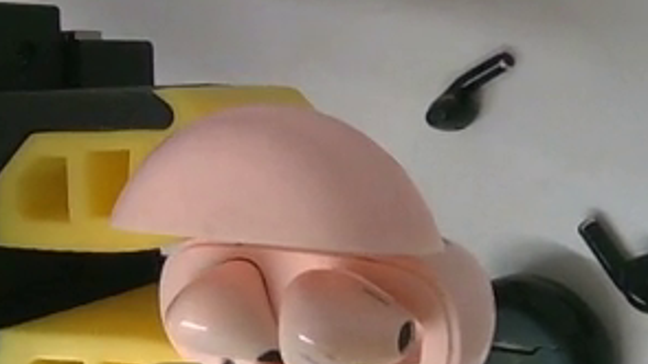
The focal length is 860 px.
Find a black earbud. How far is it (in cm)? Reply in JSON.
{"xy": [453, 110], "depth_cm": 27.2}
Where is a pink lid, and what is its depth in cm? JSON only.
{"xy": [284, 176], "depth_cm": 10.4}
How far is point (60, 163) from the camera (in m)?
0.143
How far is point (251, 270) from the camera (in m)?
0.116
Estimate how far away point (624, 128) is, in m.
0.237
